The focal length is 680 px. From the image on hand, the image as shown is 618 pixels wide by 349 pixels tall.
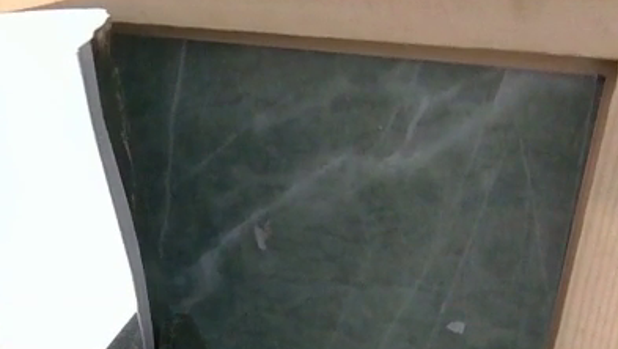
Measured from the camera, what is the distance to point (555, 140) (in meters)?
0.195

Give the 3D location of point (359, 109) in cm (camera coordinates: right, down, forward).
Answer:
(1.5, -2.0, 22.6)

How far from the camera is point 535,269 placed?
0.665 feet

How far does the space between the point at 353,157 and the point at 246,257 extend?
6.2 cm

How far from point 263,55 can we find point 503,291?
110mm

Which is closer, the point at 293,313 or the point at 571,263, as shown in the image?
the point at 571,263

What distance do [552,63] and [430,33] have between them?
0.100 feet

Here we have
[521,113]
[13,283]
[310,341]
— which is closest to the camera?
[521,113]

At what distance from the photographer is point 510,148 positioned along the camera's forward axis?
202mm

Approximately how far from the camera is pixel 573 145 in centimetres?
19.3

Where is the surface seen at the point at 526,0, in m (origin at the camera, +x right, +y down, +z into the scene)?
(0.049, -0.040, 0.174)

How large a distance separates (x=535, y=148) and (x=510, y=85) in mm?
18

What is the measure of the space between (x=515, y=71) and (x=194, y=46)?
11.7cm

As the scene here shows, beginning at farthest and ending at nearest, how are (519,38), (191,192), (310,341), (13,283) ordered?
1. (13,283)
2. (191,192)
3. (310,341)
4. (519,38)

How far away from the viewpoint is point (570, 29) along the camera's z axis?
0.169m

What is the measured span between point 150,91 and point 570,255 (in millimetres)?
165

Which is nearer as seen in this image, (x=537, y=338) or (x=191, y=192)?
(x=537, y=338)

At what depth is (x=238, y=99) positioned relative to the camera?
0.824 ft

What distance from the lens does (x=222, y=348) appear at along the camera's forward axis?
0.277m

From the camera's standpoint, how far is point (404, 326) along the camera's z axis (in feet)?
0.748

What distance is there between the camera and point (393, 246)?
0.226m

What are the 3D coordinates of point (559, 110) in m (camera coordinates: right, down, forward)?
(0.064, -0.016, 0.193)

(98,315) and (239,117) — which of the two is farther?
(98,315)
